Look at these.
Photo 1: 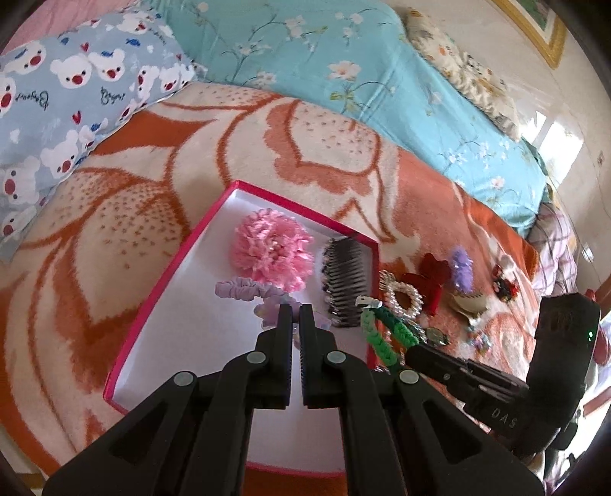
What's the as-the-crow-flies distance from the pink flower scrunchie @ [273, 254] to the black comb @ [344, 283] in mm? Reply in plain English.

My estimate is 85mm.

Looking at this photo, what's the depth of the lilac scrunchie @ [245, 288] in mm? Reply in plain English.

Its depth is about 143mm.

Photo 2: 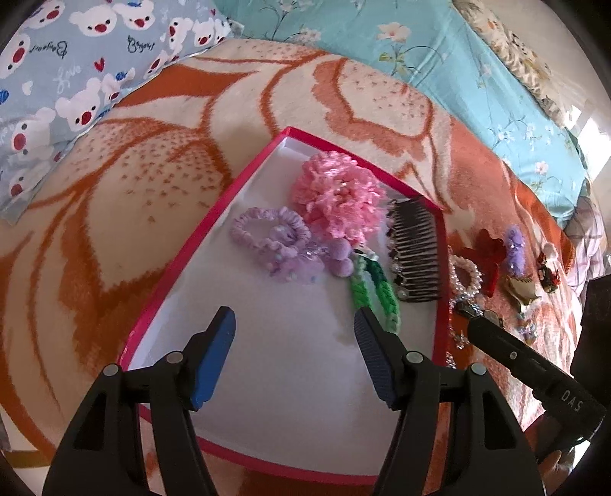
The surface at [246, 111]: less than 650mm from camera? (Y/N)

Y.

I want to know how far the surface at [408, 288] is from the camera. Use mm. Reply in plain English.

Its depth is about 194mm.

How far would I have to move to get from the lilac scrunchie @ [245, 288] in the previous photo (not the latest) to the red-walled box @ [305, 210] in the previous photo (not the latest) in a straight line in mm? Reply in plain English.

Looks like 183mm.

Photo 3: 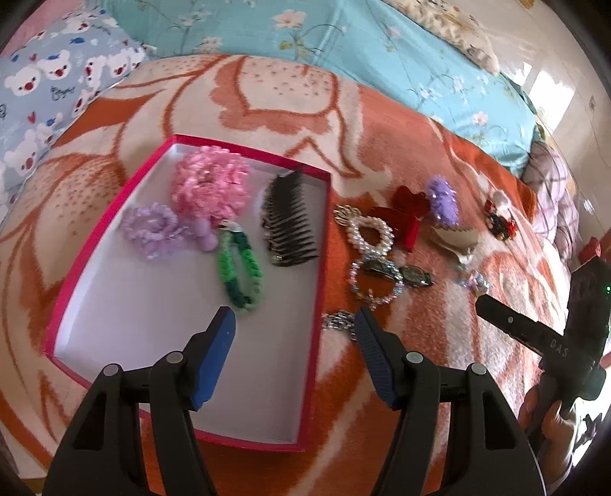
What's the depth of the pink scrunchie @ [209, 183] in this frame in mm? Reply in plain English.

Around 207mm.

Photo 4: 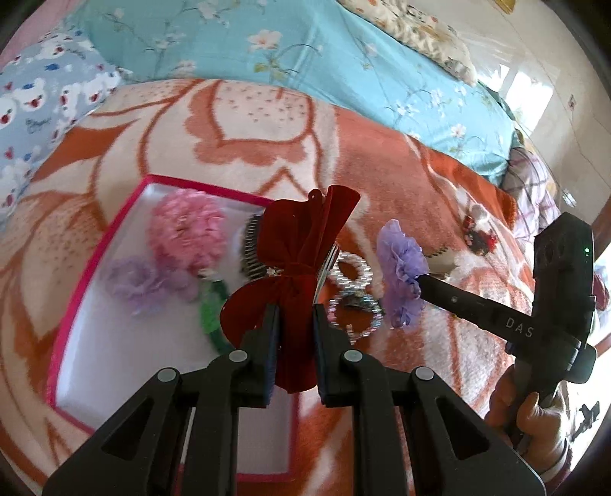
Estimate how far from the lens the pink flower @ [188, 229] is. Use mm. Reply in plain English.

Depth: 210mm.

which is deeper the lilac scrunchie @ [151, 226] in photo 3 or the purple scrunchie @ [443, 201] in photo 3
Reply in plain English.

It would be the purple scrunchie.

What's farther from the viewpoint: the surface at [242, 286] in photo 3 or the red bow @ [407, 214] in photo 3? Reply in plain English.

The red bow @ [407, 214] in photo 3 is the more distant one.

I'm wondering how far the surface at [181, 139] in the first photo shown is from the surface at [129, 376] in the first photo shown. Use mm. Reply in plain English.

About 361mm.

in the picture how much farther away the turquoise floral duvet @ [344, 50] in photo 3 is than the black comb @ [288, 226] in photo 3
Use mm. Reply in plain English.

The gap is 140mm.

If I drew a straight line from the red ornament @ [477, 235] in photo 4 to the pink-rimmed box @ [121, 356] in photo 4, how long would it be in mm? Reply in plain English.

It comes to 576mm.

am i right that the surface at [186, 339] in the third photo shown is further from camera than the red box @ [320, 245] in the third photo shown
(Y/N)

N.

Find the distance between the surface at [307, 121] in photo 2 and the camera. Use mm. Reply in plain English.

296mm.

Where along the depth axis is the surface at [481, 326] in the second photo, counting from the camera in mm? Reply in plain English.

111mm, roughly.

